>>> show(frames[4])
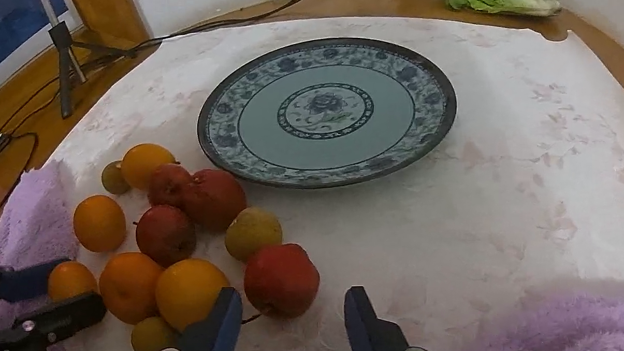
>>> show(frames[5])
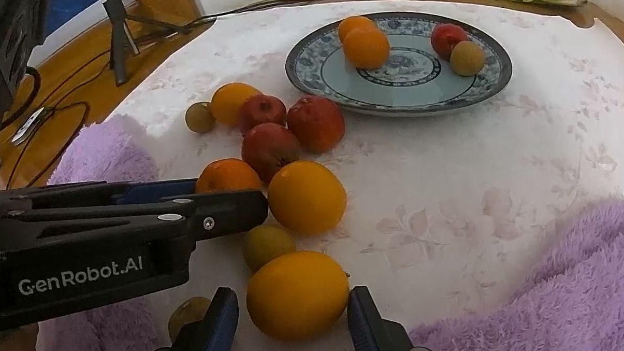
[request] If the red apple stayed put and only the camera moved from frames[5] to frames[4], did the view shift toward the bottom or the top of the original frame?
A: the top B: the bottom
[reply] A
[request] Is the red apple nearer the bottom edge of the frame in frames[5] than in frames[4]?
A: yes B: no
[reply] B
